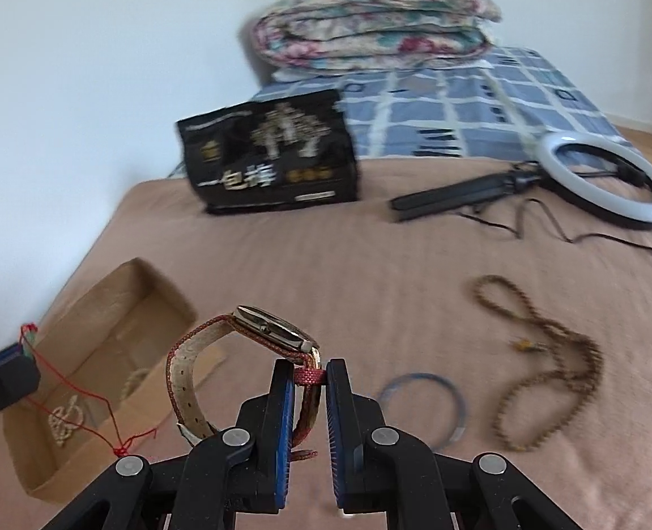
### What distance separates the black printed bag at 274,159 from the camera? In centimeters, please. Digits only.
43.7

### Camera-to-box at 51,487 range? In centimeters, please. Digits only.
18.5

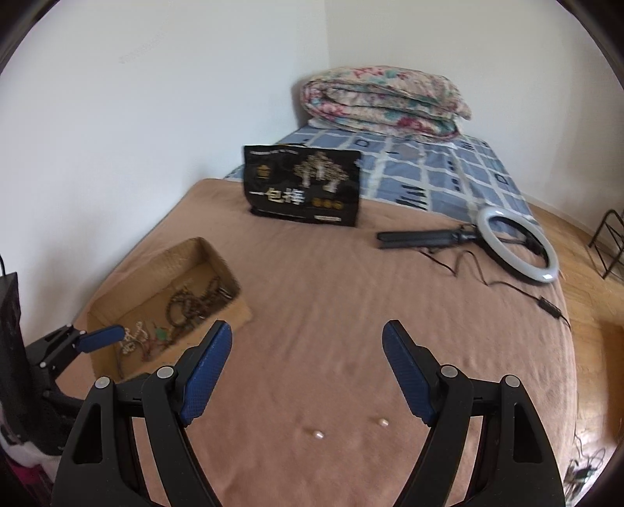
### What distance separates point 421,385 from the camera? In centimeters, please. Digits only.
6.8

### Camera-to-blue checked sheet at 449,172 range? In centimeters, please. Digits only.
67.2

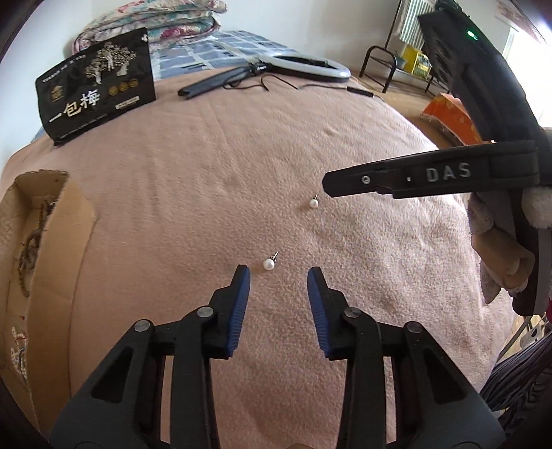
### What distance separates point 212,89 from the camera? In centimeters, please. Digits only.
33.2

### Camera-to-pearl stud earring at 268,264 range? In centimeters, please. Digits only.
16.2

